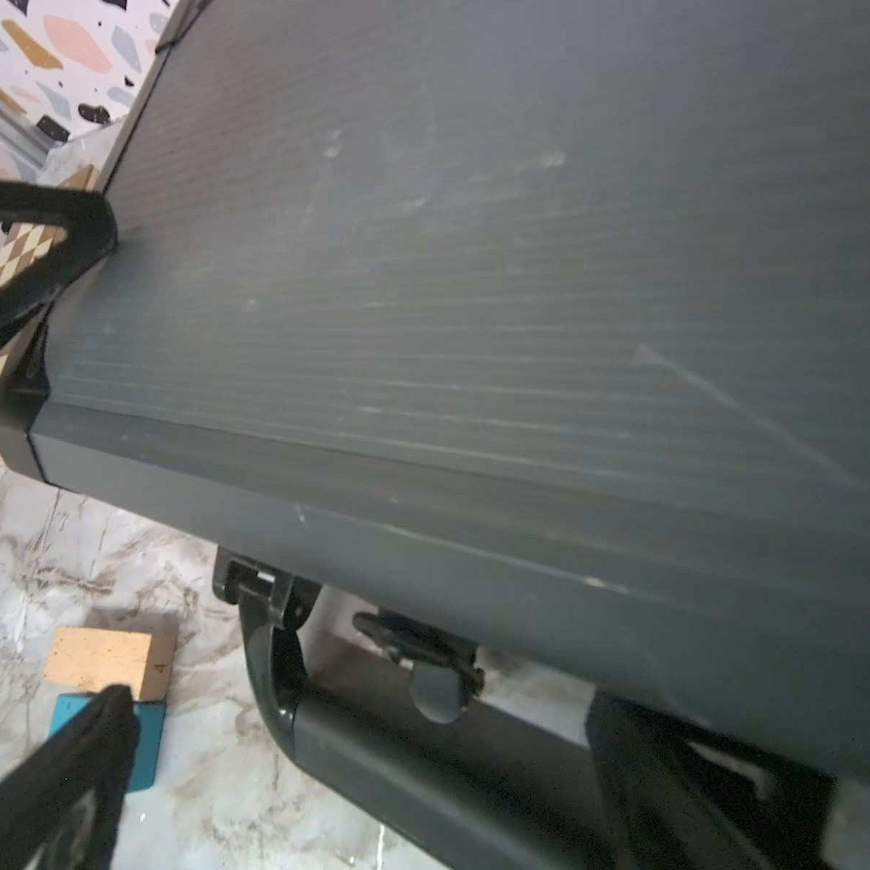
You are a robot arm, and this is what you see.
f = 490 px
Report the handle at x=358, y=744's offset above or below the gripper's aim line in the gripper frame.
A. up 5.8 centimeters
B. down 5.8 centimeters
B
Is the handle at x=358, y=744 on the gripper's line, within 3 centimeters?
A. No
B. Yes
A
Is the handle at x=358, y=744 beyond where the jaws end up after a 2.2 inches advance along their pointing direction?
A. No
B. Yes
A
